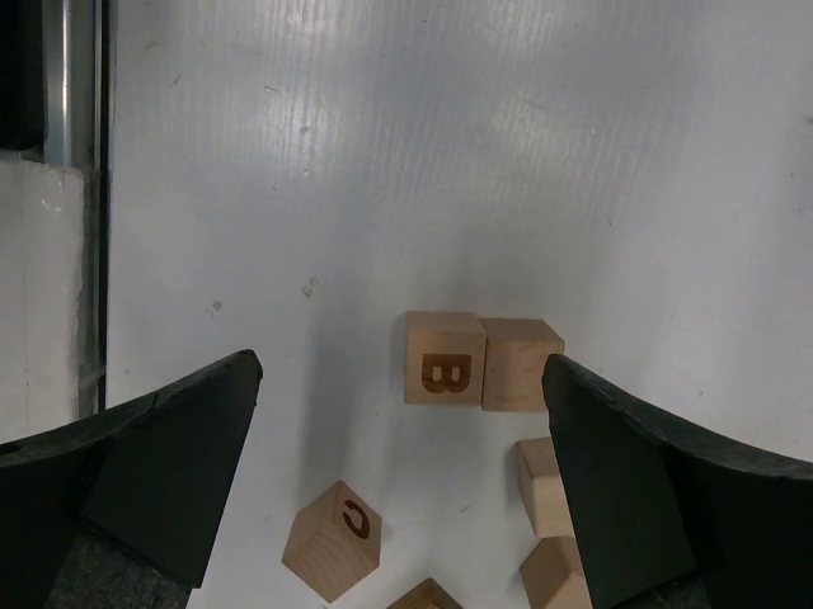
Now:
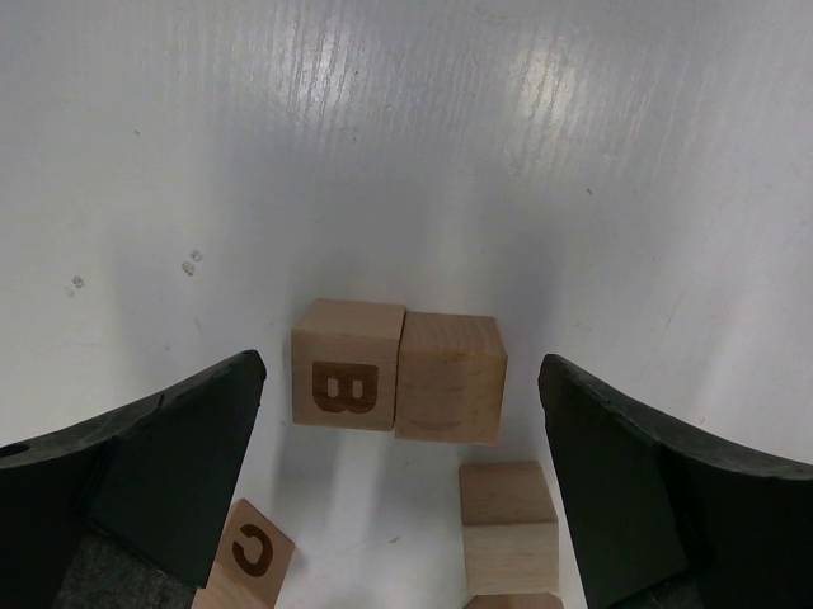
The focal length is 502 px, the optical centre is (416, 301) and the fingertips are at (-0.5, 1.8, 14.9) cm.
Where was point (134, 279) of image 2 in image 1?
[262, 302]
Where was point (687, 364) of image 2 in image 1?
[687, 350]
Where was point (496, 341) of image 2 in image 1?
[552, 334]
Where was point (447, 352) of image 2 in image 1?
[522, 341]
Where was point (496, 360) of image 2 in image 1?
[556, 346]
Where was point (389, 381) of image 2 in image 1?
[479, 365]
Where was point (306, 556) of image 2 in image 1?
[392, 526]
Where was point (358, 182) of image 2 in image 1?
[442, 221]
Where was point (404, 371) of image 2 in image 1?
[490, 357]
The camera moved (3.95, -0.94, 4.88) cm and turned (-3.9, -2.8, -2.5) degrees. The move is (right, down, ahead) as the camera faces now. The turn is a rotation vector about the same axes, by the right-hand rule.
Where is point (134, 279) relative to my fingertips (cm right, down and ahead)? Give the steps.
Match in image 1: (262, 302)
Lens distortion: small
With the camera's turn undone = (262, 302) rotated by (3.9, 2.8, 2.5) degrees = (289, 262)
Disparity in x = 289 - 134 = 155 px
Pixels from centre = 289 - 416 = -127 px
Depth = (focal length × move right - pixels from centre × move ahead) / disparity = (502 × 3.95 - (-127) × 4.88) / 155 = (1982.9 - (-619.76)) / 155 = 2602.66 / 155 = 16.8 cm
Right of the camera ≈ -9.6 cm
Down from the camera ≈ -0.8 cm
Offset = (right, down, depth) - fingertips = (-9.6, -0.8, 16.8) - (-0.5, 1.8, 14.9) = (-9.1, -2.6, 1.9) cm
Between the fingers? no
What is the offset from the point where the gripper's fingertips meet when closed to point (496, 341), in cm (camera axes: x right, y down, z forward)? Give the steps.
Match in image 1: (552, 334)
Lens distortion: small
With the camera's turn undone = (552, 334) rotated by (3.9, 2.8, 2.5) degrees = (577, 307)
Disparity in x = 577 - 496 = 81 px
Pixels from centre = 577 - 416 = 161 px
Depth = (focal length × move right - pixels from centre × move ahead) / disparity = (502 × 3.95 - 161 × 4.88) / 81 = (1982.9 - 785.68) / 81 = 1197.22 / 81 = 14.8 cm
Right of the camera = (x - centre x) × depth / focal length = (496 - 416) × 14.8 / 502 = 2.4 cm
Down from the camera = (y - centre y) × depth / focal length = (341 - 301) × 14.8 / 502 = 1.2 cm
Offset = (right, down, depth) - fingertips = (2.4, 1.2, 14.8) - (-0.5, 1.8, 14.9) = (2.9, -0.6, -0.1) cm
Between the fingers? maybe
